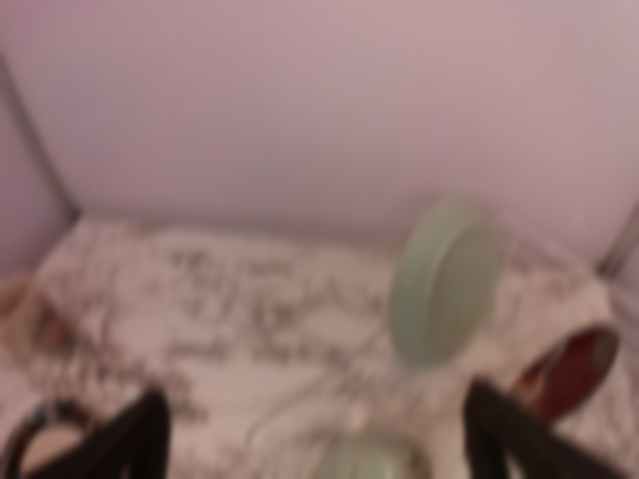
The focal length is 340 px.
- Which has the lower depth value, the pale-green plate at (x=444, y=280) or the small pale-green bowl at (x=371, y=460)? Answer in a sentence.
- Comparing the pale-green plate at (x=444, y=280) with the small pale-green bowl at (x=371, y=460), the nearer to the camera is the small pale-green bowl.
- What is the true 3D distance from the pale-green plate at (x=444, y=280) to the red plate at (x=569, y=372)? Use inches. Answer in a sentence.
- A straight line from the pale-green plate at (x=444, y=280) to the red plate at (x=569, y=372) would be 6.7 inches long.
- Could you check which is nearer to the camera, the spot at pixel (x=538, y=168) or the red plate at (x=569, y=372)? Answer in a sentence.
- Comparing how far the spot at pixel (x=538, y=168) and the red plate at (x=569, y=372) are from the camera, the nearer is the red plate at (x=569, y=372).
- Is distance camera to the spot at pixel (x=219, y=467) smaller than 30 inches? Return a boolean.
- true
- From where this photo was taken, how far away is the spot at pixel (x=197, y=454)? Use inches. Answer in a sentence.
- Measured from the camera, the spot at pixel (x=197, y=454) is 13.2 inches away.
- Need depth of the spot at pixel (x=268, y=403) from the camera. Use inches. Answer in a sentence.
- The distance between the camera and the spot at pixel (x=268, y=403) comes out to 15.0 inches.
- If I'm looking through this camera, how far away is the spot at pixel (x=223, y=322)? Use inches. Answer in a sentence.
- The spot at pixel (x=223, y=322) has a depth from the camera of 18.6 inches.
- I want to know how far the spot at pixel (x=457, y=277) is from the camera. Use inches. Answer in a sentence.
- The scene depth at the spot at pixel (x=457, y=277) is 12.8 inches.
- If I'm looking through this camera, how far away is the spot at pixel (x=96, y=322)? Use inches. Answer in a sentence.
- Looking through the camera, the spot at pixel (x=96, y=322) is about 19.3 inches away.
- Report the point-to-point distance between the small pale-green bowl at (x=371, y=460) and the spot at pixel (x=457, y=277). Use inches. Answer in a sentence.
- Measured point to point, the small pale-green bowl at (x=371, y=460) and the spot at pixel (x=457, y=277) are 7.6 inches apart.
